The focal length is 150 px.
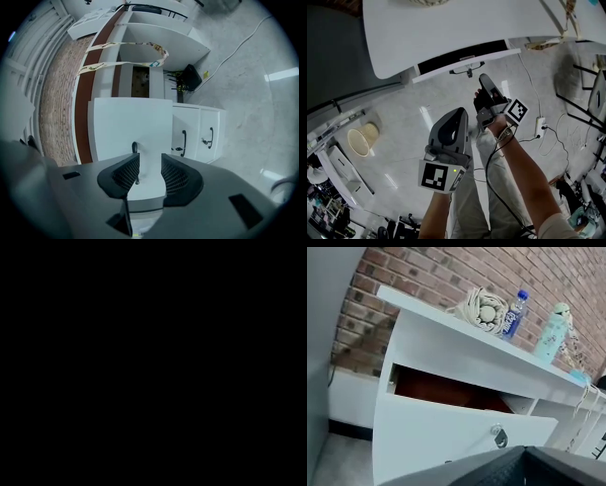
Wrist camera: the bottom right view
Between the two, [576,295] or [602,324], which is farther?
[602,324]

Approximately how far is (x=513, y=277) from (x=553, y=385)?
2.173 ft

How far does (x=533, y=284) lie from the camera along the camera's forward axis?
2.470 feet

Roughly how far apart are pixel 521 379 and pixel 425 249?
2.268 feet

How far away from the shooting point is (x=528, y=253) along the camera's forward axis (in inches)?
26.89

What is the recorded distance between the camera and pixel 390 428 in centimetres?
26.3

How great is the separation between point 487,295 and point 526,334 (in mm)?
700

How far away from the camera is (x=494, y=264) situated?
68.9 cm

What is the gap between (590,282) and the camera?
2.607 ft

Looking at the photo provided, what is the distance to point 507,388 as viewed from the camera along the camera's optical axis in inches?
11.59

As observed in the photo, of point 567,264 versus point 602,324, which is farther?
point 602,324

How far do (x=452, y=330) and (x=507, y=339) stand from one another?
0.352 meters

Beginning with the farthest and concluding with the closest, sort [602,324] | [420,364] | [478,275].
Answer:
[602,324] → [478,275] → [420,364]

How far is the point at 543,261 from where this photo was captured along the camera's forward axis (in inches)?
27.83

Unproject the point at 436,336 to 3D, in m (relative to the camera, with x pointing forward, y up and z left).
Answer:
(0.229, 0.042, 0.030)

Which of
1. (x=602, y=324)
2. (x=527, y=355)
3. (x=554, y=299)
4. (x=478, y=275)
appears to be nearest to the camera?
(x=527, y=355)

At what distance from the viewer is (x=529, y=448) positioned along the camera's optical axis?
0.089 meters

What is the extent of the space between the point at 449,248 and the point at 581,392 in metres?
0.817

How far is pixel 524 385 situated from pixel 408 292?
0.635 meters

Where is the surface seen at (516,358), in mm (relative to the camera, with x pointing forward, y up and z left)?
(270, 17, -109)

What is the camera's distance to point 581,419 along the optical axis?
21.94 inches

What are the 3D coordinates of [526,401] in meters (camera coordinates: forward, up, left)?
(0.341, -0.087, -0.166)

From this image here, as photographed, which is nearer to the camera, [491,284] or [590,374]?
[491,284]
